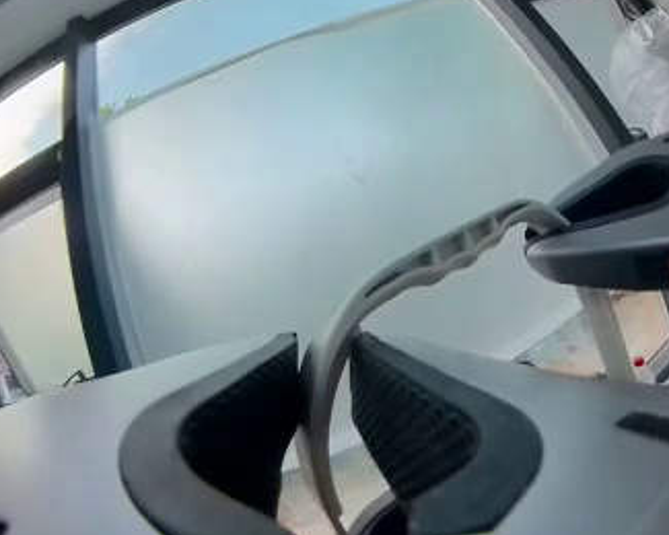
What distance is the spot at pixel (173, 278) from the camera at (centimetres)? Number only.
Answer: 83.9
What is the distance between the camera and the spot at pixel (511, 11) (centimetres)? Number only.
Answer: 79.1
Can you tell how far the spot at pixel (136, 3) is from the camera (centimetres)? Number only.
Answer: 84.8
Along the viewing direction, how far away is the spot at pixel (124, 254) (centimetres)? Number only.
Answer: 84.3
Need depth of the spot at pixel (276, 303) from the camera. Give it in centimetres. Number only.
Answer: 83.4
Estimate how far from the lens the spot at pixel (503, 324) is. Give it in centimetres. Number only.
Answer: 82.9
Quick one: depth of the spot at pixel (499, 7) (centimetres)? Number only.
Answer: 82.2
